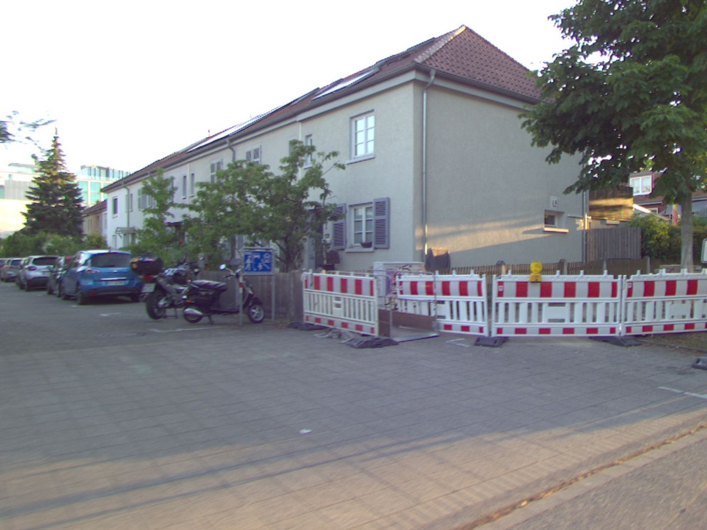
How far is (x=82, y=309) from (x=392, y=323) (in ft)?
30.5

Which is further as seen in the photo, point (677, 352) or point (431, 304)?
point (431, 304)

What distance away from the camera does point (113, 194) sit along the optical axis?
131ft

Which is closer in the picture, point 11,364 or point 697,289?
point 11,364

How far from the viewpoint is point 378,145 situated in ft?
52.0

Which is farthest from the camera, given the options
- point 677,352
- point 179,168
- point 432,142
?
point 179,168

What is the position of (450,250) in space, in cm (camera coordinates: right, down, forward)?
(274, -38, 1550)

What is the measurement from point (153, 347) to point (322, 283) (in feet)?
10.2

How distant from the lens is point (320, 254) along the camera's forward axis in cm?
1768

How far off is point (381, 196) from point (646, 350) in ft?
28.6

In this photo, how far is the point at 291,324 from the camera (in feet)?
36.1

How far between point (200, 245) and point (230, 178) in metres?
4.89

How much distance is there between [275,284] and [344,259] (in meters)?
5.25

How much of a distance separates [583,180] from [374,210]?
6.71 metres

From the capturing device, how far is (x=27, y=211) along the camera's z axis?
179 feet

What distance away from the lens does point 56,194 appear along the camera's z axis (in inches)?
2088

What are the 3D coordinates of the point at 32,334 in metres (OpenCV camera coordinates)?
(-5.59, 1.17, 10.04)

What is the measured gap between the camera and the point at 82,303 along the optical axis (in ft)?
57.1

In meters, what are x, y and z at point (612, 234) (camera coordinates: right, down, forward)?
(8.88, -1.00, 18.84)

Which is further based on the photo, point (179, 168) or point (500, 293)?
point (179, 168)

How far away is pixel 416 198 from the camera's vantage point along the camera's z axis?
14.8 metres

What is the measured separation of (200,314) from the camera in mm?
11438

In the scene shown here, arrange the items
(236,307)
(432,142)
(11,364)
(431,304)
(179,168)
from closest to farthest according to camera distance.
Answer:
(11,364)
(236,307)
(431,304)
(432,142)
(179,168)
